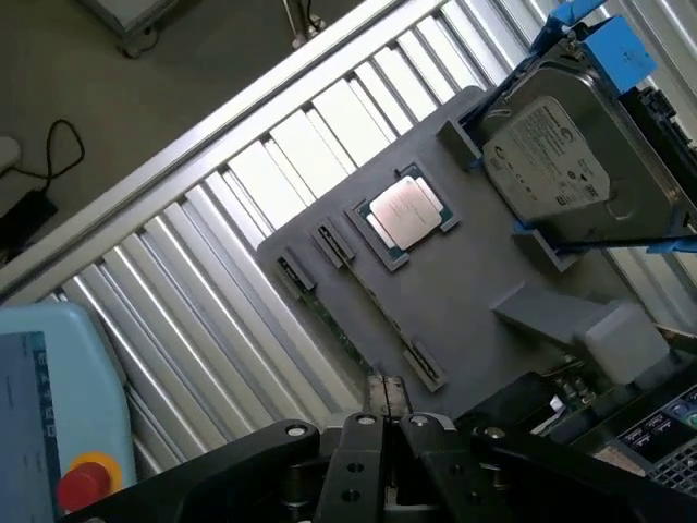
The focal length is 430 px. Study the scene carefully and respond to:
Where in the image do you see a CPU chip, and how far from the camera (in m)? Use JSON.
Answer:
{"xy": [405, 210], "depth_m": 0.304}

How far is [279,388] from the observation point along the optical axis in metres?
0.33

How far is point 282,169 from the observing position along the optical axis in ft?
1.08

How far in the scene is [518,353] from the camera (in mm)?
321

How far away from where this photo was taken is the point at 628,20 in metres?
0.32

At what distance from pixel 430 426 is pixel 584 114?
0.507 ft

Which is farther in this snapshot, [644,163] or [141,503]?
[644,163]

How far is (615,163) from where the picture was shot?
188 millimetres

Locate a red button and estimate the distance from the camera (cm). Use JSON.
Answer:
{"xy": [82, 479], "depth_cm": 27.9}

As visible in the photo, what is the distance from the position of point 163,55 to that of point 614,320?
127.6 cm

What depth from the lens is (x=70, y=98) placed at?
115.1cm

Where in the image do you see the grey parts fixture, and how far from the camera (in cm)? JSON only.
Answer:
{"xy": [467, 284], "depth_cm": 32.0}

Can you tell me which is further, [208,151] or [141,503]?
[208,151]

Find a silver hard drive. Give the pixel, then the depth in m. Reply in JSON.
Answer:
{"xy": [555, 151], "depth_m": 0.220}

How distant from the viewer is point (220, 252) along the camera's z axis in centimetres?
33.3

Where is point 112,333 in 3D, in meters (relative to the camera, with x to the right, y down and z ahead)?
(-0.183, 0.053, 0.332)

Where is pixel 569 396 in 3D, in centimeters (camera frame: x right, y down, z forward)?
(13.2, 7.7, 25.4)

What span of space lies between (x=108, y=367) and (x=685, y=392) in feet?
1.36

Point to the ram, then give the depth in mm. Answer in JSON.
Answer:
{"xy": [346, 338], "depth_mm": 318}

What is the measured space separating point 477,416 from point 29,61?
1.45m

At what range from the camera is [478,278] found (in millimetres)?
319

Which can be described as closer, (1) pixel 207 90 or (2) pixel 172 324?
(2) pixel 172 324

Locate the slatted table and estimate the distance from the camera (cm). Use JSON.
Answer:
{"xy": [217, 252], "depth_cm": 33.3}
